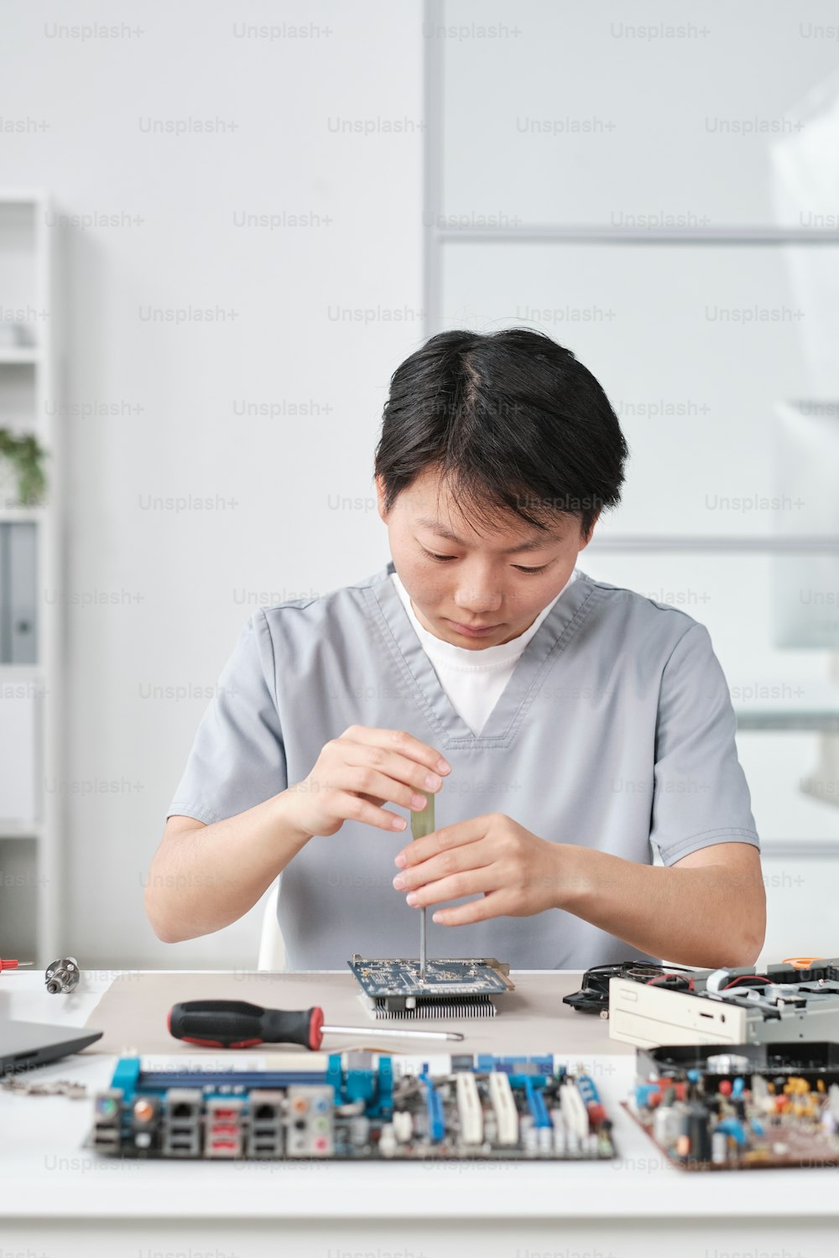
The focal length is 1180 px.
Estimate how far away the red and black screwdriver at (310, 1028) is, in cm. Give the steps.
Opposite edges: (168, 1026), (460, 1034)
Physical span parallel to the image plane ≈ 23.2 cm
Span in the image = √((460 - 168)² + (1034 - 1026)²) = 292 px
Distance = focal length · physical span / span in the image = 1180 · 23.2 / 292 = 93.8 cm
